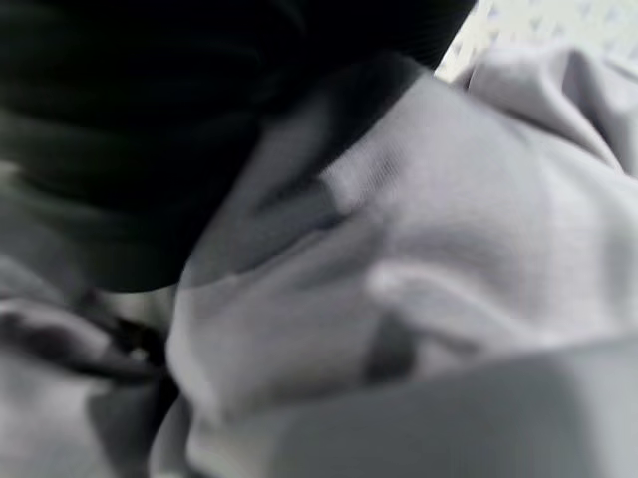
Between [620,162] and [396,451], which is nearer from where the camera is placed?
[396,451]

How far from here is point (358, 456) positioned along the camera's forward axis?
5.0cm

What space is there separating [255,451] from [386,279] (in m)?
0.040

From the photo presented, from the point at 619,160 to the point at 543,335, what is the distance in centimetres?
5.7

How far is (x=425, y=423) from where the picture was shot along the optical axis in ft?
0.162

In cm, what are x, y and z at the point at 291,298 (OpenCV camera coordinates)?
(-0.2, 0.9, 6.0)

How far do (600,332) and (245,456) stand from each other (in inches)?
2.74

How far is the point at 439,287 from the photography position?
0.058 meters

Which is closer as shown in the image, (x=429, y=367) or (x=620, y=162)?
(x=429, y=367)

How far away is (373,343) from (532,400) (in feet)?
0.082

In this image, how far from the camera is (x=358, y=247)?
60mm

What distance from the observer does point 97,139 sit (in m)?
0.062

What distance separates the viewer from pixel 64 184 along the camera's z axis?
69 mm

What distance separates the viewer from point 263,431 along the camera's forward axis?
0.058 m

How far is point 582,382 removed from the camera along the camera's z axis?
4.9 cm

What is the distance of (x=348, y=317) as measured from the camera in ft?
0.189

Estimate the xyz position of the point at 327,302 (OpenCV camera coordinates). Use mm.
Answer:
(5, 9, 59)

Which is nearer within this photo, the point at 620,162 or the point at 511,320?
the point at 511,320

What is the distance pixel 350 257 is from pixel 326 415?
0.093 feet

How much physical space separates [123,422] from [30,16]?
0.079 meters

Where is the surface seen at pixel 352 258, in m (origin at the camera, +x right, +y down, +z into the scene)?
(0.009, 0.001, 0.060)
